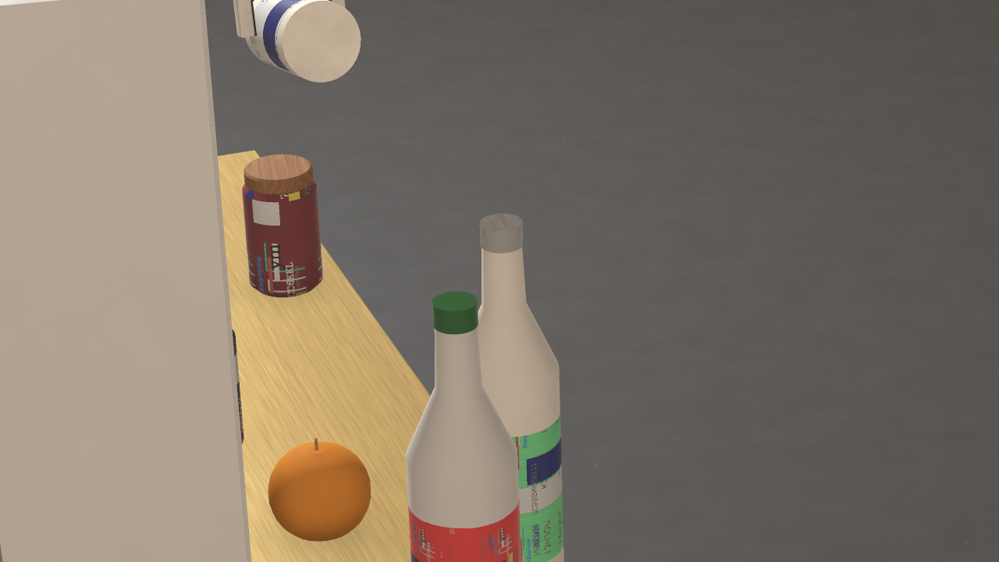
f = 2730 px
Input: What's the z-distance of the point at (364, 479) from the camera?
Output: ~2.09m
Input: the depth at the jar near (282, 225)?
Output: ~2.47m
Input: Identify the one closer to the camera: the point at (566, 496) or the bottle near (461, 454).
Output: the bottle near (461, 454)
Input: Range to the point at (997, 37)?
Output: ~4.72m
